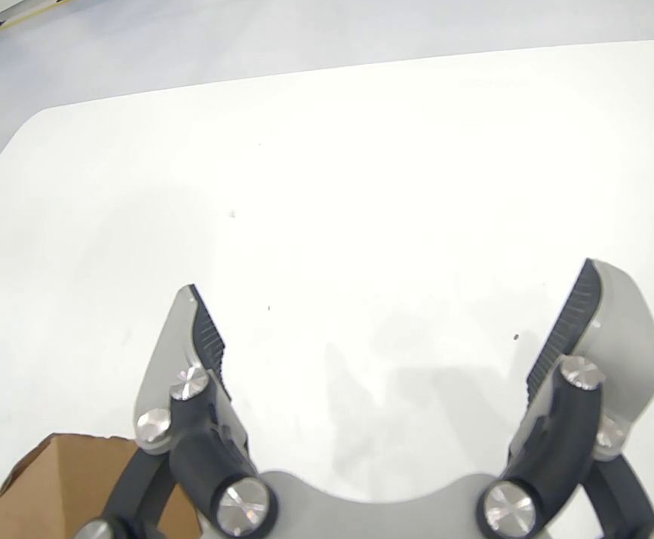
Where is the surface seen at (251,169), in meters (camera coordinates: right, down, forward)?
(-0.069, -0.097, 0.362)

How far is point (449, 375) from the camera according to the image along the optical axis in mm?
211

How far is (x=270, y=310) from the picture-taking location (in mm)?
281

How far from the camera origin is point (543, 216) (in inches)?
9.01

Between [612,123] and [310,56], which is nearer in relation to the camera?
[612,123]

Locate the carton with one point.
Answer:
[46,532]

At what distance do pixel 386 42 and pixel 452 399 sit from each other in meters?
1.649

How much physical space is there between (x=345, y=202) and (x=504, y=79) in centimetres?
17.4

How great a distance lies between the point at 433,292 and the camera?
237mm

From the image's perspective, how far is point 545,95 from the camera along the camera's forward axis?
270 mm

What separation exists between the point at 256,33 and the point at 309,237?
2.063m

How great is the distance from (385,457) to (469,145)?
9.21 inches

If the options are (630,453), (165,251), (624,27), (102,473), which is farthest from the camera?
(624,27)

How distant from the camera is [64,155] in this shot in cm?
52.3

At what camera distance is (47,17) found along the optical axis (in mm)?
3724

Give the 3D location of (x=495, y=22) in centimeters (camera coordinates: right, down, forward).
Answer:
(65.1, -95.4, 129.4)

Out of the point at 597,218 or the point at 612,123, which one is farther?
the point at 612,123

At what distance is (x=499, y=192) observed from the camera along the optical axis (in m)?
0.249
